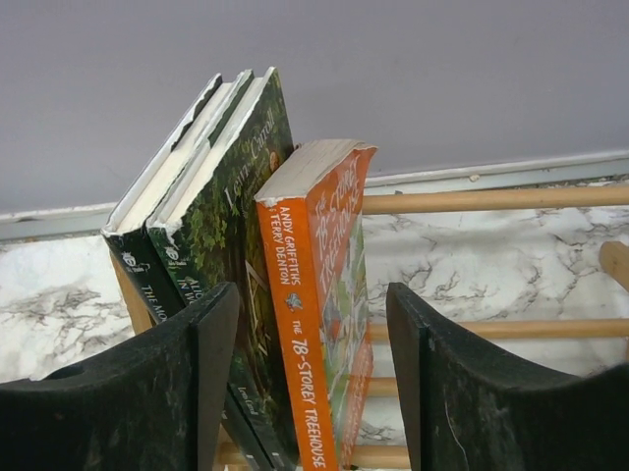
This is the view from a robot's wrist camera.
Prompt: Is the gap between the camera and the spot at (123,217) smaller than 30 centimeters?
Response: Yes

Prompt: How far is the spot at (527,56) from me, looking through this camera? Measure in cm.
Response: I'd estimate 33.0 centimeters.

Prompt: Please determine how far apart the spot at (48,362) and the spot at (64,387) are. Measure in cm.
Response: roughly 46.6 centimeters

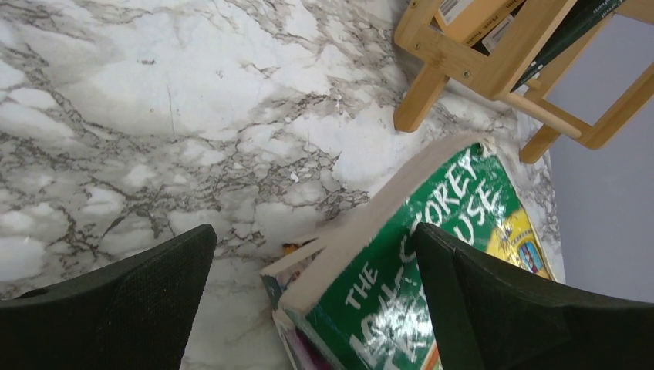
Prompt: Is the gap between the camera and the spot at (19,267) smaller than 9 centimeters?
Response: No

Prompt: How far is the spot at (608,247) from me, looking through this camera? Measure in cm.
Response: I'd estimate 65.2 centimeters.

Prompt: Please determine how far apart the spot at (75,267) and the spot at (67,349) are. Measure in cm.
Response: roughly 13.9 centimeters

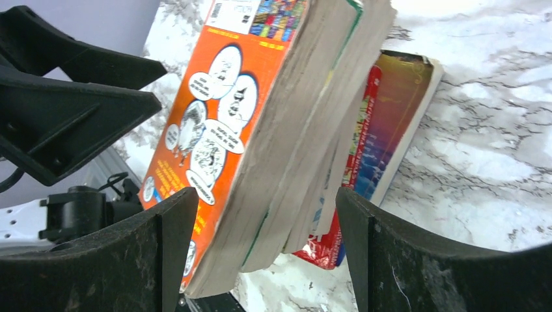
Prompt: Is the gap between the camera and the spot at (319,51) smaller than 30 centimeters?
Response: Yes

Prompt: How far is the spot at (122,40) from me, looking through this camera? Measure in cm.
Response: I'd estimate 62.7 centimeters.

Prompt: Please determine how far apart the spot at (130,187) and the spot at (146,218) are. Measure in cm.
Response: roughly 53.0 centimeters

